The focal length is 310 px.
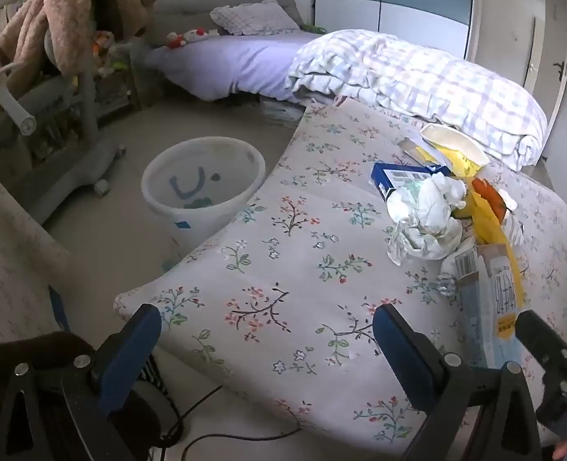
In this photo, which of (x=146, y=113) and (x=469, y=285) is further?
(x=146, y=113)

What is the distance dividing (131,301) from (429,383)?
10.08 inches

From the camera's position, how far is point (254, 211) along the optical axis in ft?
0.941

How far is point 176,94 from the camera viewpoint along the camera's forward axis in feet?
5.145

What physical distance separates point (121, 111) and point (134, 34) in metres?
0.766

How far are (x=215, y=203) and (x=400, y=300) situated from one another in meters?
0.402

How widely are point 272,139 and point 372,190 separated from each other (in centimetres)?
82.8

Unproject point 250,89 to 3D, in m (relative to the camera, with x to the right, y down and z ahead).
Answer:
(-0.122, -0.553, 0.898)

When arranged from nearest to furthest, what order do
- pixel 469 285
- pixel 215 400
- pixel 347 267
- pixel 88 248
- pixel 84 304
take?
pixel 469 285, pixel 347 267, pixel 215 400, pixel 84 304, pixel 88 248

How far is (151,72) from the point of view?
1.366 meters

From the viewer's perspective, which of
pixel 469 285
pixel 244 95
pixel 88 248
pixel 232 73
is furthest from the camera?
pixel 244 95

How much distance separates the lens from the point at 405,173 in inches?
12.49

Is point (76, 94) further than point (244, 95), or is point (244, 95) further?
point (244, 95)

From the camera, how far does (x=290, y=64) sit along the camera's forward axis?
2.375ft

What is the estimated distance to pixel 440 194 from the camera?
0.734ft

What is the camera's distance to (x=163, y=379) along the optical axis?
422 millimetres

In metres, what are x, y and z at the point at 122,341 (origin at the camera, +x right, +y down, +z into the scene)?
(-0.050, 0.035, 0.064)

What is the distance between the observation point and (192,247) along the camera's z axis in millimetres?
364

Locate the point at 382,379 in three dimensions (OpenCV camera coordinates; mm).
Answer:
(81, 117, 169)

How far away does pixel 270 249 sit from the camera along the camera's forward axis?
0.252 meters

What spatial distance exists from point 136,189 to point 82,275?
0.378 meters

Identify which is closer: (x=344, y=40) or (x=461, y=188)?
(x=461, y=188)

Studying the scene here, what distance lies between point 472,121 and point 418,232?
1.287 ft
